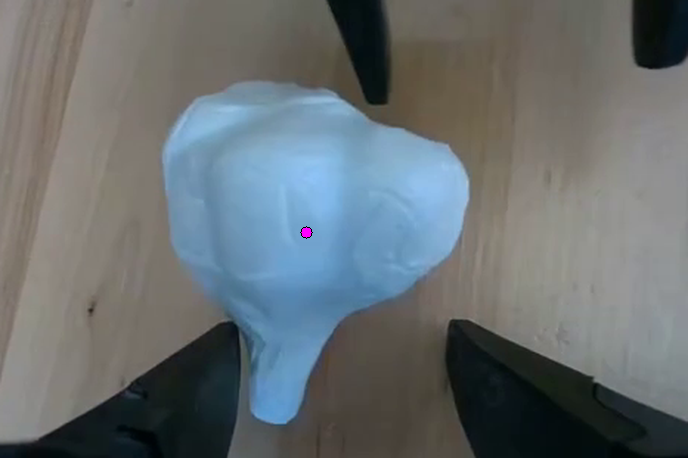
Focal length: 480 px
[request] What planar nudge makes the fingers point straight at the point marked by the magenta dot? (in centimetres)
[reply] left by 0.9 and up by 3.4
